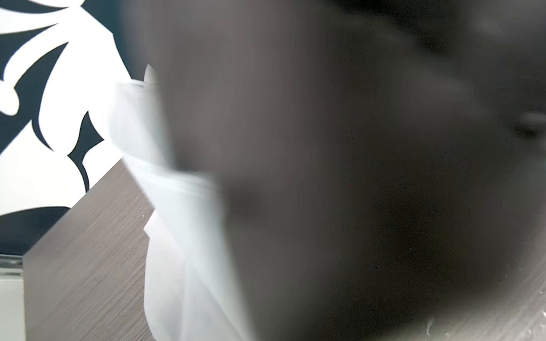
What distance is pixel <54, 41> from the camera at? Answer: Approximately 431 mm.
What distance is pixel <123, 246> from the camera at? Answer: Approximately 449 mm.
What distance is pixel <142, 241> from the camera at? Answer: Approximately 431 mm.
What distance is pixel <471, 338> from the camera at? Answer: Approximately 192 mm.
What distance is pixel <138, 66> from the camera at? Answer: Approximately 503 mm.
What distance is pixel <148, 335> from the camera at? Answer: Approximately 360 mm.
